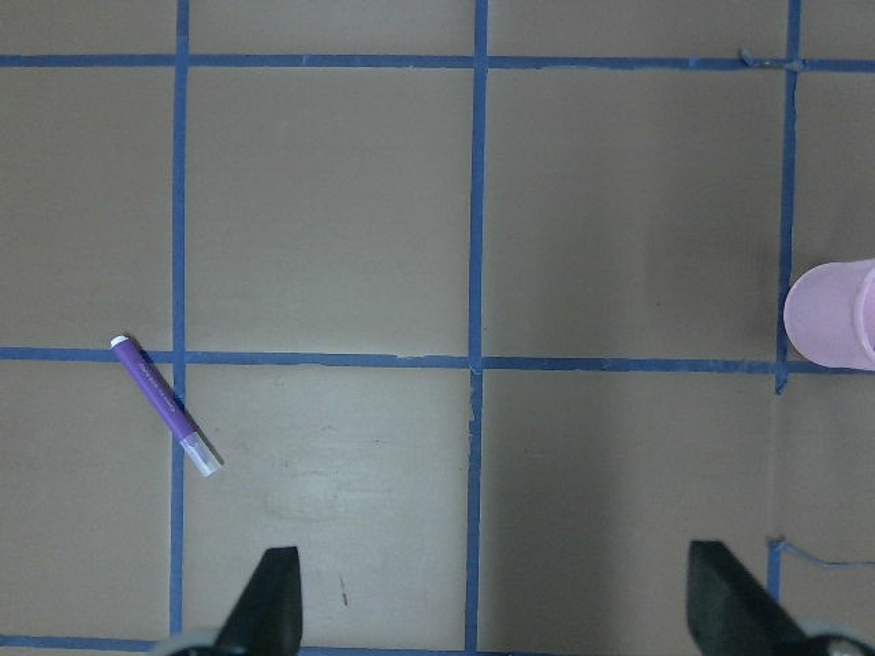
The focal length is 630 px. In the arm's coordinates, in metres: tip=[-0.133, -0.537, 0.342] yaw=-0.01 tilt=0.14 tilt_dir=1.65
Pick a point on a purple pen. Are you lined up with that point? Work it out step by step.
Purple pen: at (144, 375)
Where the gripper would land: (466, 412)
Gap right in the image ≈ -0.260 m
Gap up in the image ≈ 0.034 m
Image right, in the arm's axes = (cos(yaw), sin(yaw)) = (cos(-0.01), sin(-0.01)) = (1.000, -0.010)
Image up, in the arm's axes = (-sin(yaw), cos(yaw)) = (0.010, 1.000)
Move = gap right × image right + gap up × image up = -0.260 × (1.000, -0.010) + 0.034 × (0.010, 1.000) = (-0.260, 0.037) m
Goal = tip + move = (-0.133, -0.537) + (-0.260, 0.037) = (-0.393, -0.500) m
Length of the move = √((-0.260)² + 0.037²) = 0.263 m
Lined up (within 0.02 m)? 0.263 ≥ 0.02, so no
